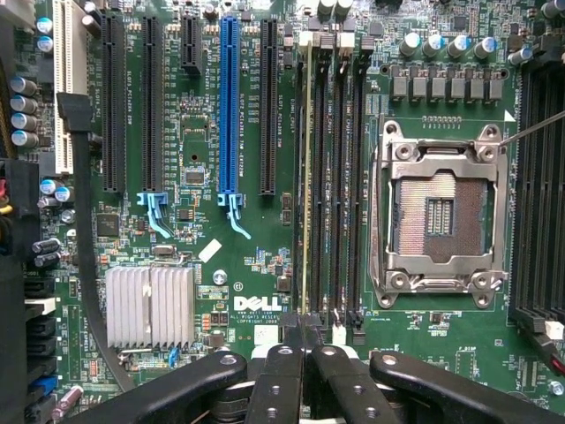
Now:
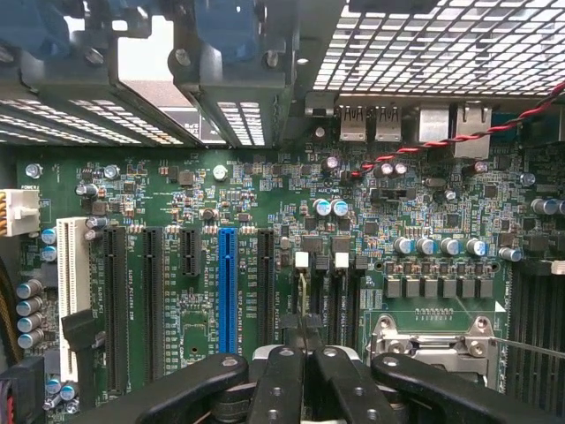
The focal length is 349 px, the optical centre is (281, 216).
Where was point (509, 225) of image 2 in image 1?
[519, 29]
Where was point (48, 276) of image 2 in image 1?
[44, 71]
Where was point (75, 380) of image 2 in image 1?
[70, 172]
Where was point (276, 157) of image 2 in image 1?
out of view
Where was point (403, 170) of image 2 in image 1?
out of view
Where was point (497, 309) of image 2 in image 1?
[506, 119]
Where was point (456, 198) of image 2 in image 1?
[464, 1]
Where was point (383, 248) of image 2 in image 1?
[389, 51]
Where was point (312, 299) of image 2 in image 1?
[317, 101]
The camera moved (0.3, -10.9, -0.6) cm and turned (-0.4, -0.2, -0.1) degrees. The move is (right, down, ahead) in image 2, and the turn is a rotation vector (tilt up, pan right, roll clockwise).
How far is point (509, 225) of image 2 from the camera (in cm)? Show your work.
Match in image 1: (519, 29)
Lens distortion: small
Without the rotation = (519, 29) rotated by (0.4, 0.2, 0.1) degrees = (522, 26)
Parallax in y = 26 − 225 = -199 px
Pixels from centre = 26 − 216 = -190 px
Depth = (focal length × move down − pixels from centre × move ahead) ÷ parallax = (349 × (-10.9) − (-190) × (-0.6)) ÷ (-199) = (-3804.1 − 114) ÷ (-199) = -3918.1 ÷ (-199) = 19.7 cm
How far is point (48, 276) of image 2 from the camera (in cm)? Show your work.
Match in image 1: (44, 71)
Lens distortion: small
Without the rotation = (44, 71) rotated by (0.4, 0.2, 0.1) degrees = (45, 68)
Parallax in y = 68 − 276 = -208 px
Pixels from centre = 68 − 216 = -148 px
Depth = (focal length × move down − pixels from centre × move ahead) ÷ parallax = (349 × (-10.9) − (-148) × (-0.6)) ÷ (-208) = (-3804.1 − 88.8) ÷ (-208) = -3892.9 ÷ (-208) = 18.7 cm
